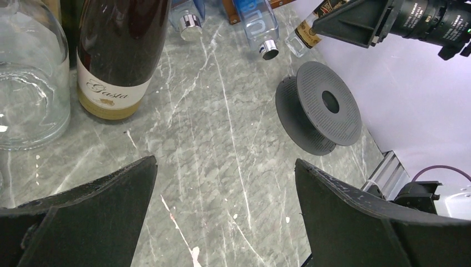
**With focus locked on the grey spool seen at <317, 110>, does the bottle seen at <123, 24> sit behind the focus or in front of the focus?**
in front of the focus

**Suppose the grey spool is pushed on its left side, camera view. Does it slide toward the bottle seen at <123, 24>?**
no

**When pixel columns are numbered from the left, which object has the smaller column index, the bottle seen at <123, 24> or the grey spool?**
the bottle

